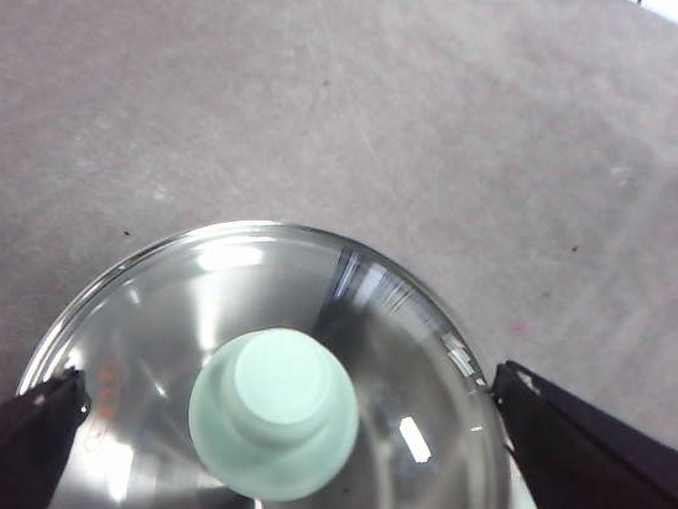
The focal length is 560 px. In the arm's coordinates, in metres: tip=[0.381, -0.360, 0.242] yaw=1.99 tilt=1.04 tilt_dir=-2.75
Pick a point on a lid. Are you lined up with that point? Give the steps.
Lid: at (423, 476)
Where the gripper would land, going straight down: (289, 431)
Gap right in the picture ≈ 0.047 m
Gap up in the picture ≈ 0.005 m (measured parallel to the ground, though from here the point appears below the landing spot)
Picture right, in the arm's axes = (cos(yaw), sin(yaw)) = (cos(1.99), sin(1.99)) = (-0.407, 0.913)
Picture up, in the arm's axes = (-sin(yaw), cos(yaw)) = (-0.913, -0.407)
Move = gap right * picture right + gap up * picture up = 0.047 * (-0.407, 0.913) + 0.005 * (-0.913, -0.407) = (-0.024, 0.041) m
Goal = tip + move = (0.381, -0.360) + (-0.024, 0.041) = (0.357, -0.319) m
Distance to move = sqrt((-0.024)^2 + 0.041^2) = 0.048 m
Lined up (within 0.02 m)? 0.048 >= 0.02, so no
